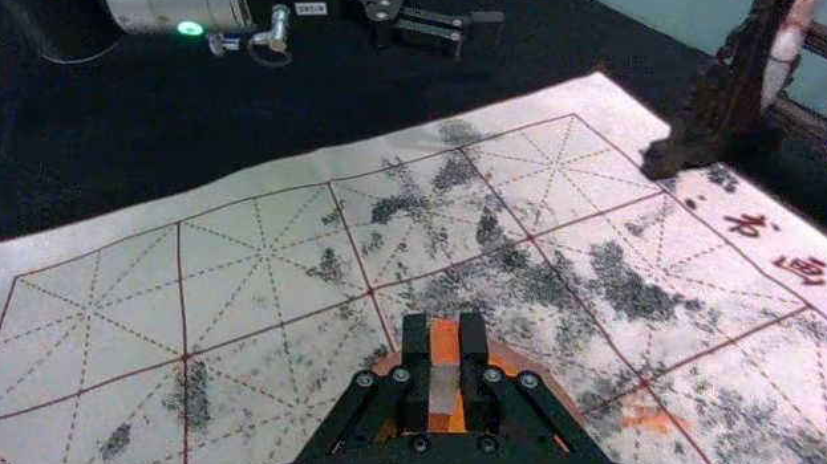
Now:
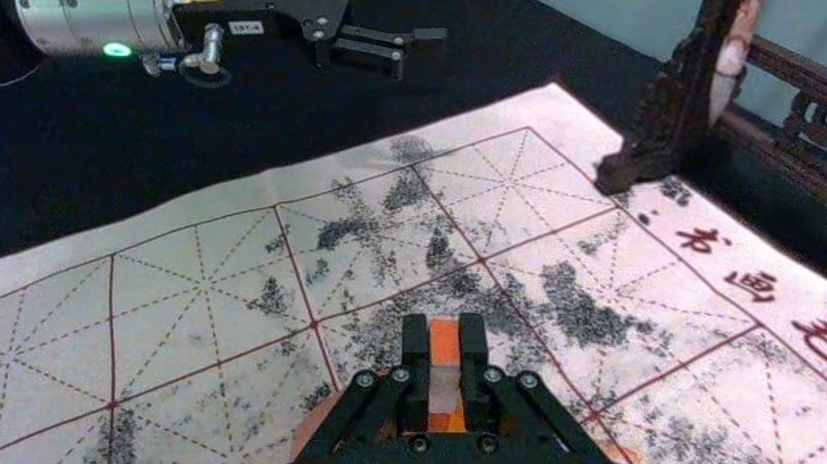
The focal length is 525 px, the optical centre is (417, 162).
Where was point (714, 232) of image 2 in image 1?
[762, 218]
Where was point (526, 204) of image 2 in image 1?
[573, 187]
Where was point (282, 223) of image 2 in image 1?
[336, 198]
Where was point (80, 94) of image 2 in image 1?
[140, 76]
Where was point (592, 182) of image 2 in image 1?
[639, 167]
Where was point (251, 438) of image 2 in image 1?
[315, 391]
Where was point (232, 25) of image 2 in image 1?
[298, 6]
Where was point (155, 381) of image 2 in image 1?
[223, 337]
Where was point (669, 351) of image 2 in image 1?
[717, 328]
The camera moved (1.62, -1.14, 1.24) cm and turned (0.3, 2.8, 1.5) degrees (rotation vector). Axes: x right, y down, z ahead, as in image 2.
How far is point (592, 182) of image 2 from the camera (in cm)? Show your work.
Match in image 1: (639, 167)
Lens distortion: small
With the camera's turn undone = (639, 167) rotated by (-0.3, -2.8, -1.5) degrees = (609, 164)
Shift in y = 164 − 182 = -18 px
Pixels from centre = 164 − 162 = 2 px
Depth = (focal length × move down − pixels from centre × move ahead) / shift = (525 × (-1.14) − 2 × 1.24) / (-18) = (-598.5 − 2.48) / (-18) = -600.98 / (-18) = 33.4 cm
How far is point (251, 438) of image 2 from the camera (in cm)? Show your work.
Match in image 1: (315, 391)
Lens distortion: small
With the camera's turn undone = (315, 391) rotated by (-0.3, -2.8, -1.5) degrees = (294, 400)
Shift in x = 294 − 251 = 43 px
Pixels from centre = 294 − 417 = -123 px
Depth = (focal length × move right − pixels from centre × move ahead) / shift = (525 × 1.62 − (-123) × 1.24) / 43 = (850.5 − (-152.52)) / 43 = 1003.02 / 43 = 23.3 cm
